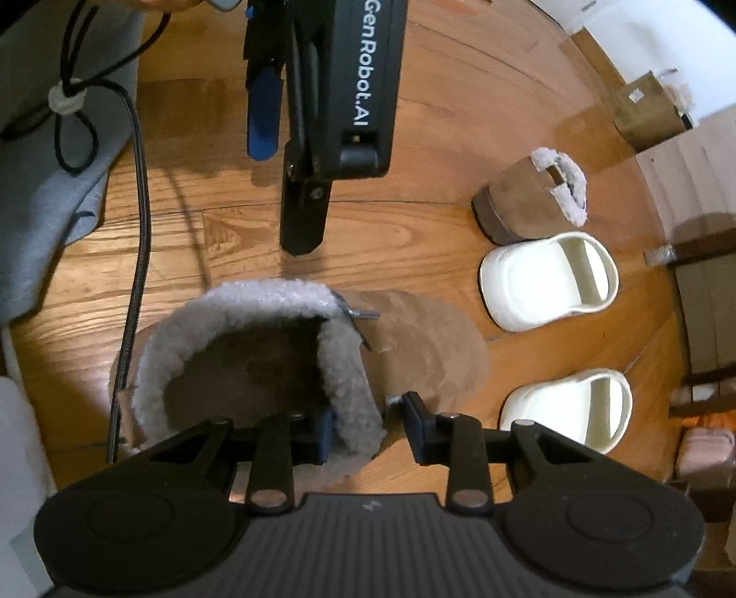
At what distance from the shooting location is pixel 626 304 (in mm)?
536

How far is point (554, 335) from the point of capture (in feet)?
1.212

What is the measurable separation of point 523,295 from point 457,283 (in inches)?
2.67

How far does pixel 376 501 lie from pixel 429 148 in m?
0.342

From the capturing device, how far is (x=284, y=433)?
0.276 ft

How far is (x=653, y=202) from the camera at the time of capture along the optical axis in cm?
93.4

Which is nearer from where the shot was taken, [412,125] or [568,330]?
[412,125]

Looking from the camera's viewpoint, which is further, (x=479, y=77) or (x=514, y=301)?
(x=479, y=77)

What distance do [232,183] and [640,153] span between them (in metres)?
1.429

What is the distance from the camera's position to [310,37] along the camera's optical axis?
0.072 meters

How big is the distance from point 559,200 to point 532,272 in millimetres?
78

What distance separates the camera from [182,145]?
19.9cm

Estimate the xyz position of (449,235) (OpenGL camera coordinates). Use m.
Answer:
(0.072, 0.076, -0.306)

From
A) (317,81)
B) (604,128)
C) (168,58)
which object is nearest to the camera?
(317,81)

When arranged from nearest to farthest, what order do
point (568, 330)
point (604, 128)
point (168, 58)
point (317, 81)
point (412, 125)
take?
1. point (317, 81)
2. point (168, 58)
3. point (412, 125)
4. point (568, 330)
5. point (604, 128)

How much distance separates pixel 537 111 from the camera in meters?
0.498

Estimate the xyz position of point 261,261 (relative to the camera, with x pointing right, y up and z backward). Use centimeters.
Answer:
(-7.1, 3.7, -21.7)

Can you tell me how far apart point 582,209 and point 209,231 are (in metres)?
0.361

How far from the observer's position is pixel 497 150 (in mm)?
389

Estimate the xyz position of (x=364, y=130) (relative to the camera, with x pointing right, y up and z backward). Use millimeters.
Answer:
(-2, 55, -91)

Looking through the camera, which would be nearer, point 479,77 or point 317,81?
point 317,81

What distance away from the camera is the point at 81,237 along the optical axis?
0.514 feet

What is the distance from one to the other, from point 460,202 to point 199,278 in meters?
0.252
